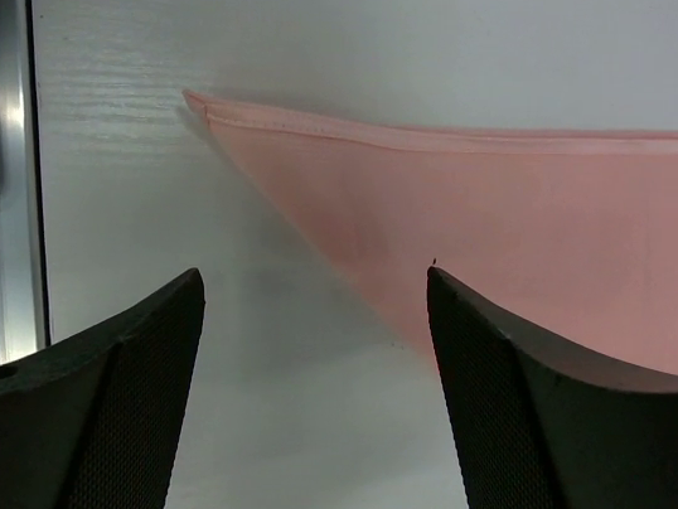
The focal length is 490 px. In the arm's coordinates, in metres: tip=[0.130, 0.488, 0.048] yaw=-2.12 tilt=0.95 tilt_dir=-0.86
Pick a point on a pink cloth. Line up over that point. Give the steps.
Pink cloth: pixel (589, 232)
Spot straight below the gripper: (273, 272)
Offset right in the picture ≈ 0.163 m
Offset up in the picture ≈ 0.014 m
Picture right, in the arm's axes = (cos(yaw), sin(yaw)) = (cos(-2.12), sin(-2.12)) = (-0.522, -0.853)
Picture up, in the arm's axes = (-sin(yaw), cos(yaw)) = (0.853, -0.522)
Move = offset right * picture right + offset up * picture up = 0.163 * (-0.522, -0.853) + 0.014 * (0.853, -0.522) = (-0.073, -0.146) m
Goal = tip + move = (0.130, 0.488) + (-0.073, -0.146) = (0.057, 0.342) m
Distance to move = sqrt((-0.073)^2 + (-0.146)^2) = 0.163 m
Lined up before moving (within 0.02 m)? 0.163 >= 0.02, so no
